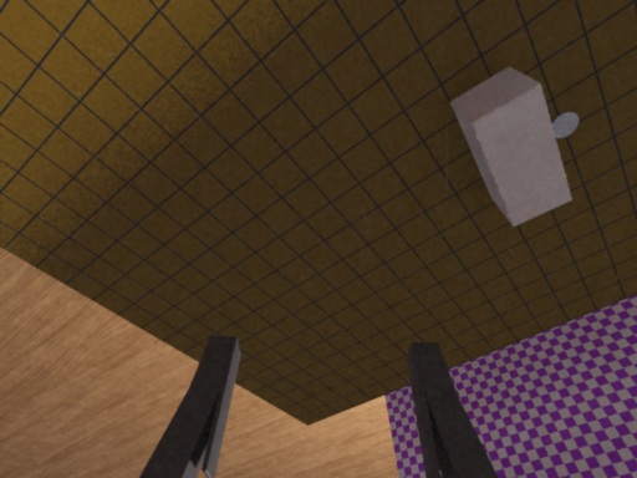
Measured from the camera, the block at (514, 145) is 21.3 cm away.
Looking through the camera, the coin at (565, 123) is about 24.5 cm away.
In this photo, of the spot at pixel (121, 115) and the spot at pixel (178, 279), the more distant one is the spot at pixel (178, 279).
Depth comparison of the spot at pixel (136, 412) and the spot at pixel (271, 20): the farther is the spot at pixel (136, 412).
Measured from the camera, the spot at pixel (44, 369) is 163.6 cm away.
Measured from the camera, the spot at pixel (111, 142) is 24.8 cm away.
